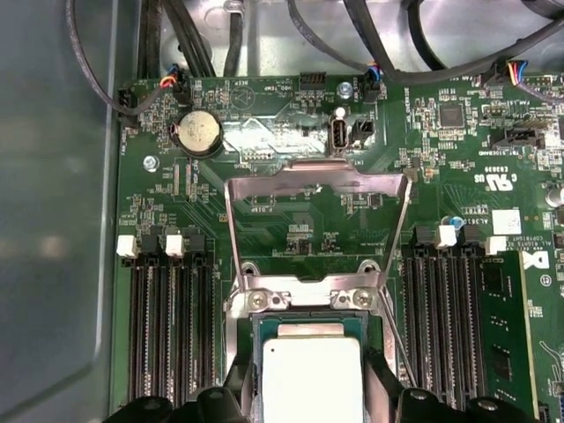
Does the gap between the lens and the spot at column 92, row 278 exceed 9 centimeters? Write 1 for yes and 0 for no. 1
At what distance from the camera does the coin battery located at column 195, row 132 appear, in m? The camera is 0.164 meters from the coin battery located at column 195, row 132.
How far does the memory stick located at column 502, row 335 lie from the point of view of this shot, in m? About 0.139 meters.
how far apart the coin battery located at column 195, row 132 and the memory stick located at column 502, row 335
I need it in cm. Approximately 15.8 centimeters.
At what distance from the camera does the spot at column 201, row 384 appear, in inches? That's 6.0 inches.
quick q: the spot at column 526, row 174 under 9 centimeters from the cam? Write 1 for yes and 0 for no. 0
